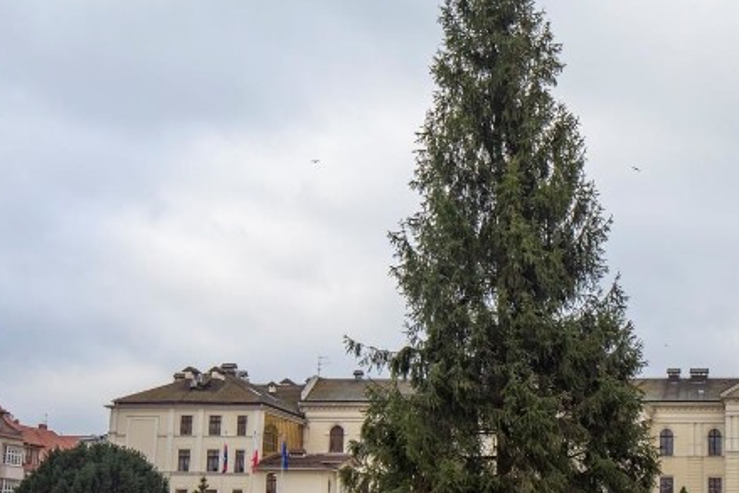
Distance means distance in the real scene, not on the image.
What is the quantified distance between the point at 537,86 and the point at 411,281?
4.78 m

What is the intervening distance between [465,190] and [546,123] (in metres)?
2.10

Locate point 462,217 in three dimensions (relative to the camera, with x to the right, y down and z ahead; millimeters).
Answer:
(1783, -552, 23746)

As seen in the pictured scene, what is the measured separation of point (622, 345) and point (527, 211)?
3173 millimetres

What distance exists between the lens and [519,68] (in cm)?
2480

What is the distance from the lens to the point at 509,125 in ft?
81.2

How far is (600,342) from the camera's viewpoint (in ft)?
74.6

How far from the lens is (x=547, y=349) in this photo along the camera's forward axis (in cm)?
2260

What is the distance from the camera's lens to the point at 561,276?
23.2 metres

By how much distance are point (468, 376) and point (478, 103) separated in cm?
568

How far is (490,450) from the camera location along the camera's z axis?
22840 millimetres

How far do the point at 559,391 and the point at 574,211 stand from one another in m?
3.62

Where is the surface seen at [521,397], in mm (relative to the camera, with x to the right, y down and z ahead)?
(2710, 2712, 21940)

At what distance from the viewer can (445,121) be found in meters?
24.9

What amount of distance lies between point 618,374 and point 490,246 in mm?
3483

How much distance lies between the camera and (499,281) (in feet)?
76.3

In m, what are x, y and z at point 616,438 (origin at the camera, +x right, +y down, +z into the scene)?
(4.61, 3.58, 22.63)

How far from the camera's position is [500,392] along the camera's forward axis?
22587mm
